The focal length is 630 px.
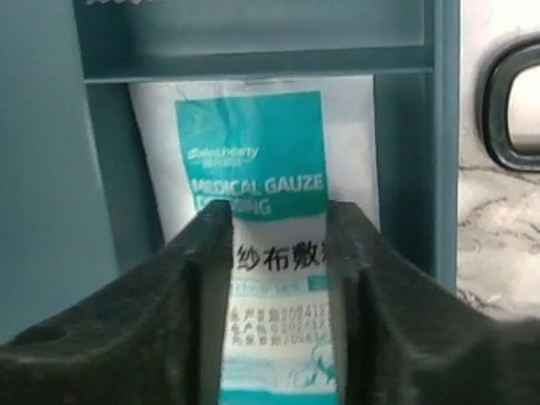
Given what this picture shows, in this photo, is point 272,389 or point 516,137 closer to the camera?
point 516,137

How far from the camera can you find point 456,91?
0.119 metres

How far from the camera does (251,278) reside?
166 millimetres

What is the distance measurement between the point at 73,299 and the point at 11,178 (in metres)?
0.039

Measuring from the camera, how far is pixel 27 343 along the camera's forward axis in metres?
0.072

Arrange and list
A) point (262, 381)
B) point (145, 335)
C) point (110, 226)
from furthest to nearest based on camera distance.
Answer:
point (262, 381)
point (110, 226)
point (145, 335)

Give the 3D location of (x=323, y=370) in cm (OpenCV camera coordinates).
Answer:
(1.5, 4.5, 17.5)

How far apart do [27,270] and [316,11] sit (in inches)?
4.40

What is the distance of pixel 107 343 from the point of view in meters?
0.071

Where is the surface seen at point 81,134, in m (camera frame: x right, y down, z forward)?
(-0.049, -0.018, 0.166)

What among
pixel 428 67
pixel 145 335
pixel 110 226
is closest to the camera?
pixel 145 335

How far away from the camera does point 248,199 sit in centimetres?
15.6

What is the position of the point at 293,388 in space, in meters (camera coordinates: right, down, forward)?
(0.007, 0.051, 0.178)

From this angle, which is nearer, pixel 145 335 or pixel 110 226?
pixel 145 335

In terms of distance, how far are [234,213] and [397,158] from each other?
0.142 feet

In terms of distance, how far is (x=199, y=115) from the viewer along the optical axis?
151 millimetres

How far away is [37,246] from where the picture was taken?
0.600 feet

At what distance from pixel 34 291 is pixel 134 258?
0.146ft

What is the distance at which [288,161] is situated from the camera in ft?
0.498

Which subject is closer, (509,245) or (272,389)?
(509,245)

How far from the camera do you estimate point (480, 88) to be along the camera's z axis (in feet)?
0.466

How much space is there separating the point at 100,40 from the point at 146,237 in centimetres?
5.3

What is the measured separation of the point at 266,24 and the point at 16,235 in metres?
0.095
